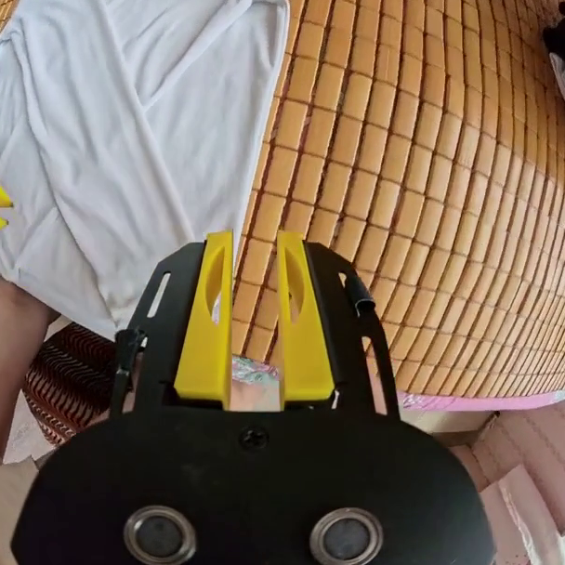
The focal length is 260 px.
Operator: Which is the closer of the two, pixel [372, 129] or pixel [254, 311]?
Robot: Pixel [372, 129]
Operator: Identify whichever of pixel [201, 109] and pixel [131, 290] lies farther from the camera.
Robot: Pixel [131, 290]
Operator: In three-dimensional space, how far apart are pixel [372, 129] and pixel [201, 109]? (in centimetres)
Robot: Approximately 14.7 centimetres
